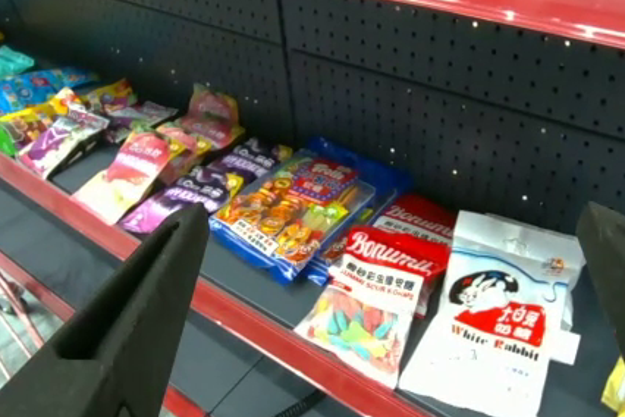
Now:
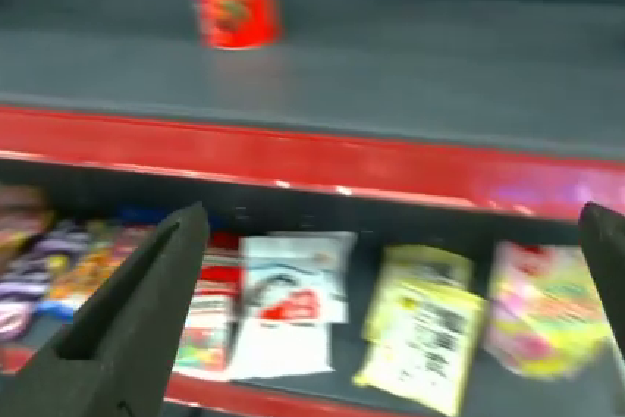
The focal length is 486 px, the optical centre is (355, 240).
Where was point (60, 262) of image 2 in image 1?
[238, 182]
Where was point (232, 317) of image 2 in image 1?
[420, 309]
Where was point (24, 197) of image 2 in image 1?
[220, 107]
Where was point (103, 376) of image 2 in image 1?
on the gripper
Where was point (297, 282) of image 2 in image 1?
[519, 289]
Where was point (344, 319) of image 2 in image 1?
[572, 360]
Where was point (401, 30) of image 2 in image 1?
out of view
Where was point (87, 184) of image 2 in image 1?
[287, 105]
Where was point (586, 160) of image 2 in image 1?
out of view
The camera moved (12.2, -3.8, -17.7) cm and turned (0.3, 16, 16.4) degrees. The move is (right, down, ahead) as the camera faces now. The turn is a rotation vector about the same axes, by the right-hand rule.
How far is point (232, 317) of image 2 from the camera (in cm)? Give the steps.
Match in image 1: (420, 309)
Lens distortion: small
Without the rotation = (420, 309) rotated by (-0.3, -16, -16.4) degrees = (303, 310)
Disparity in x = 303 − 232 = 71 px
Pixels from centre = 303 − 355 = -52 px
Depth = (focal length × move right − pixels from centre × move ahead) ÷ disparity = (486 × 12.2 − (-52) × (-17.7)) ÷ 71 = (5929.2 − 920.4) ÷ 71 = 5008.8 ÷ 71 = 70.5 cm
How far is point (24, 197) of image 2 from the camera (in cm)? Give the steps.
Match in image 1: (220, 107)
Lens distortion: small
Without the rotation = (220, 107) rotated by (-0.3, -16, -16.4) degrees = (20, 162)
Disparity in y = 162 − 197 = -35 px
Pixels from centre = 162 − 240 = -78 px
Depth = (focal length × move down − pixels from centre × move ahead) ÷ disparity = (486 × (-3.8) − (-78) × (-17.7)) ÷ (-35) = (-1846.8 − 1380.6) ÷ (-35) = -3227.4 ÷ (-35) = 92.2 cm
